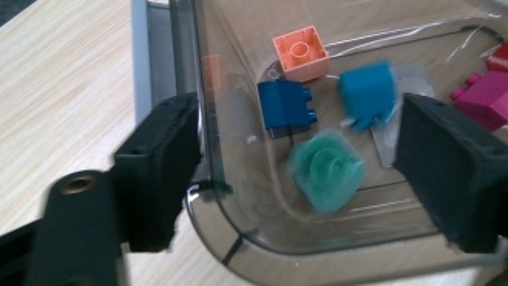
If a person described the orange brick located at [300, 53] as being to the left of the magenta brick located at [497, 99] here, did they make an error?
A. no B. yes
A
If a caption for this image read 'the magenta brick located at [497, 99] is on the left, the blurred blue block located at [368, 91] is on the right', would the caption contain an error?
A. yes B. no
A
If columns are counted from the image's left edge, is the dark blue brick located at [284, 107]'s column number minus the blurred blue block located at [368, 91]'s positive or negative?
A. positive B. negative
B
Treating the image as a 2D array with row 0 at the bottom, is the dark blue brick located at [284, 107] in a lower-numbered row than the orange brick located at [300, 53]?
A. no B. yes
B
